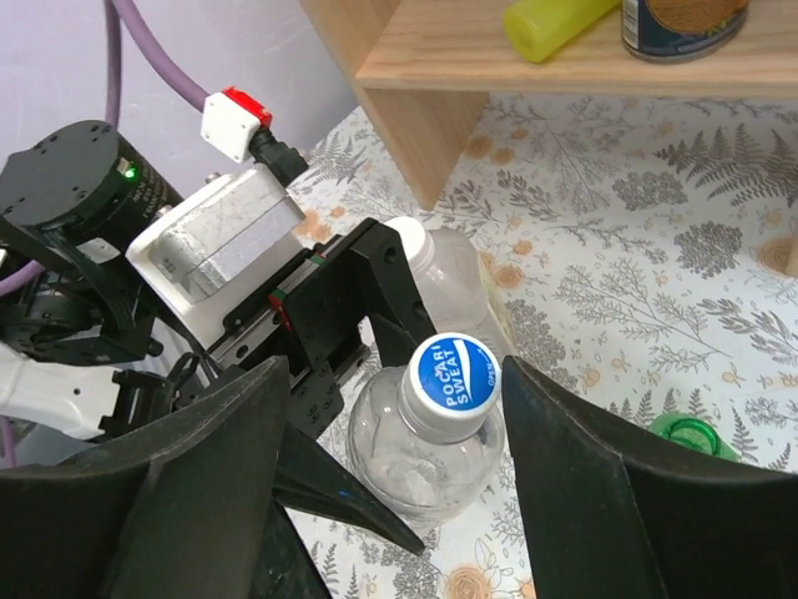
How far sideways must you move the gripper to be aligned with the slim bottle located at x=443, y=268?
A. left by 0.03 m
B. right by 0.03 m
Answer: B
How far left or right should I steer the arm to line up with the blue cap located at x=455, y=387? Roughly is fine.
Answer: right by 0.02 m
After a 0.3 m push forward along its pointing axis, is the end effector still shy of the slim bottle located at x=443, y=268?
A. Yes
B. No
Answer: B
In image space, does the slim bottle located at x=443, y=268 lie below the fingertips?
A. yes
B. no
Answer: B
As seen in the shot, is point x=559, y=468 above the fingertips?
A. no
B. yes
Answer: A
